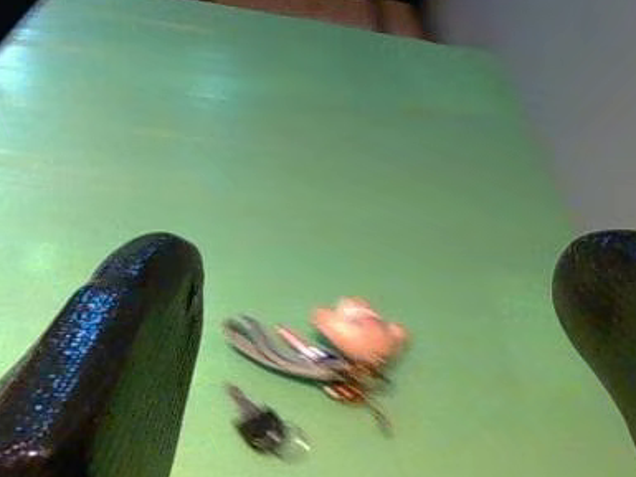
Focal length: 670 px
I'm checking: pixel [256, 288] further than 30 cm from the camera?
Yes

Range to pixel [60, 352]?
6.8 cm

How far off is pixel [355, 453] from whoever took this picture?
30.5 cm

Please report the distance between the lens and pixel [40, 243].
38.3 cm

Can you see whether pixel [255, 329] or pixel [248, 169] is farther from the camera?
Pixel [248, 169]

